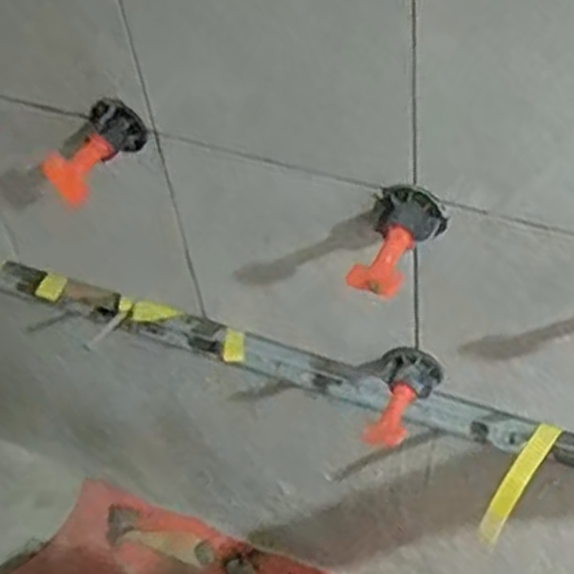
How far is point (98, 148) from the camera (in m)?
0.463
